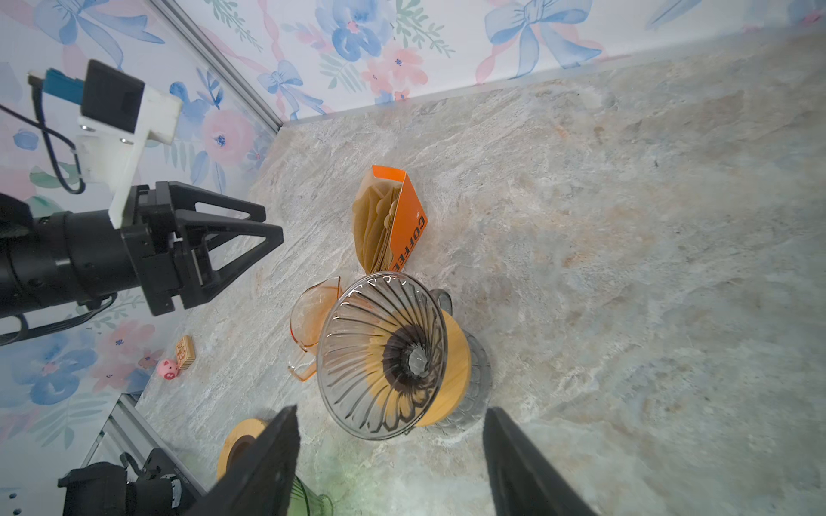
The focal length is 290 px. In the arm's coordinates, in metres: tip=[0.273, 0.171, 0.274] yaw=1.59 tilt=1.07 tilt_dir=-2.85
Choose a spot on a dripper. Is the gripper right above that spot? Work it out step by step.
Dripper: at (383, 353)
Where the gripper would land: (499, 434)
Error right in the picture ~ -0.080 m
Error up in the picture ~ 0.063 m
Picture right, in the arm's axes = (cos(yaw), sin(yaw)) = (cos(1.59), sin(1.59)) = (-0.019, 1.000)
Picture up, in the arm's axes = (-sin(yaw), cos(yaw)) = (-1.000, -0.019)
Move = error right * picture right + error up * picture up = -0.080 * (-0.019, 1.000) + 0.063 * (-1.000, -0.019) = (-0.061, -0.081) m
Goal = tip + move = (0.273, 0.171) + (-0.061, -0.081) = (0.212, 0.090) m
Length of the move = sqrt((-0.061)**2 + (-0.081)**2) = 0.101 m
Lined up (within 0.02 m)? 0.101 >= 0.02, so no
